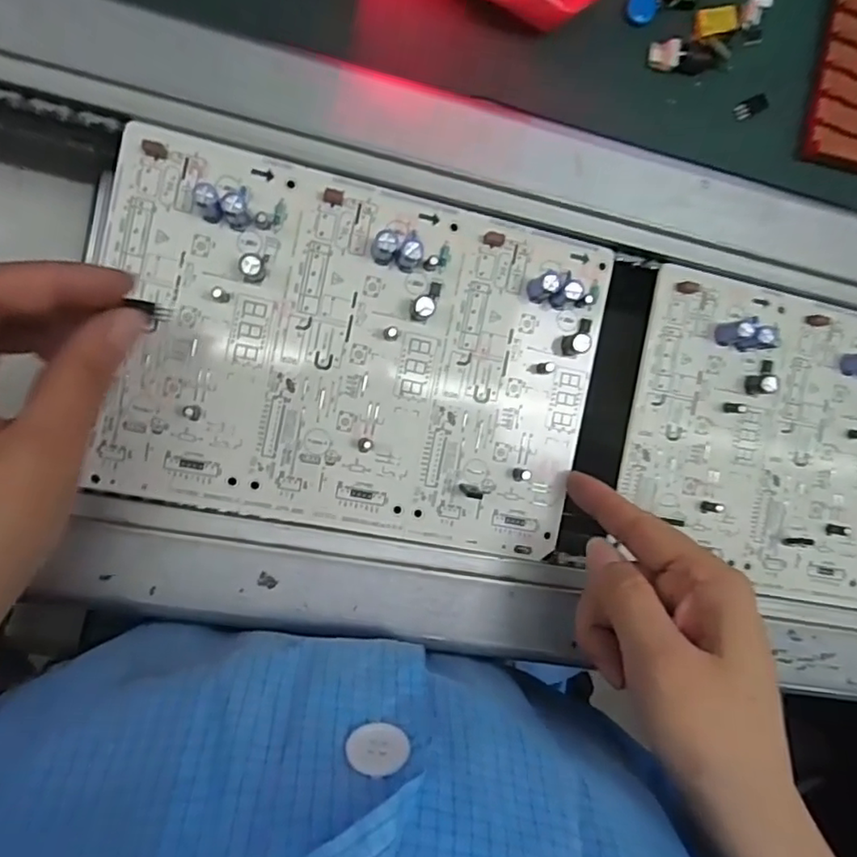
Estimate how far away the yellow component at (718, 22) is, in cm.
28.8
